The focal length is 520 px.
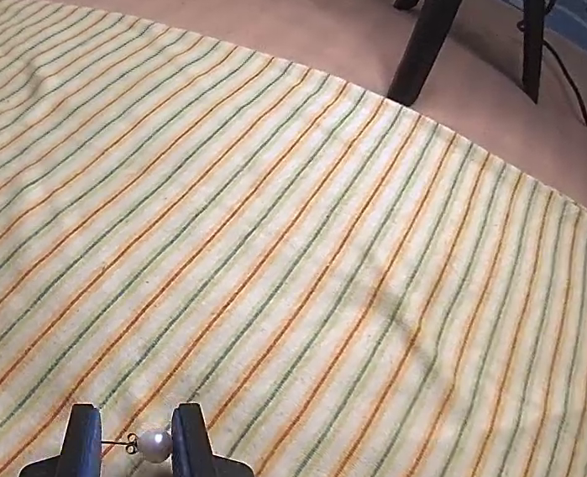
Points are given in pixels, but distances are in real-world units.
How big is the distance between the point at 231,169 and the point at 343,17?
174mm

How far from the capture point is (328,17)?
0.30 metres

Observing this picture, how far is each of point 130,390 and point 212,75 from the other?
15.4 cm

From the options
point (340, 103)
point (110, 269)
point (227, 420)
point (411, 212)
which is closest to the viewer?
point (227, 420)

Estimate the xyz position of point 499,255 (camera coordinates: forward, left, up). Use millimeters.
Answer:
(197, -84, -5)

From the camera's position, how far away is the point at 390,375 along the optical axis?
0.15 meters

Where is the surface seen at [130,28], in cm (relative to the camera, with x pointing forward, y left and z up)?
(24.6, 7.8, 11.2)

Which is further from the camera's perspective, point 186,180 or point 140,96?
point 140,96

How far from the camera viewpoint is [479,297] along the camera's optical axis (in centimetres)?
18.1

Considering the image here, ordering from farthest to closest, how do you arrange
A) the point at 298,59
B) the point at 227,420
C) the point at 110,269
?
the point at 298,59 > the point at 110,269 > the point at 227,420

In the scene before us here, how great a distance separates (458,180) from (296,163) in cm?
7.4

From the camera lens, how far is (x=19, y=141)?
7.21 inches

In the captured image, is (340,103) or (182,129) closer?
(182,129)

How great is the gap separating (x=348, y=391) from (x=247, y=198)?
0.254 feet

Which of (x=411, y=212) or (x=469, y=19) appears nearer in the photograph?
(x=411, y=212)

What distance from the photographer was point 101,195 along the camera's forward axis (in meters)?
0.17

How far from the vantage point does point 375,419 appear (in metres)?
0.14

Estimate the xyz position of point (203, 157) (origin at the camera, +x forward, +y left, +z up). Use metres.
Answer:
(0.194, 0.033, 0.031)

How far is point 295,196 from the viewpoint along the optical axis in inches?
7.52

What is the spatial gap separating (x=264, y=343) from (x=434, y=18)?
192 mm

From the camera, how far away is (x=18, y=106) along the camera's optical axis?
0.20 meters

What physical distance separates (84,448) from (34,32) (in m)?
0.23

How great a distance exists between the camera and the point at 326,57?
26.9 centimetres
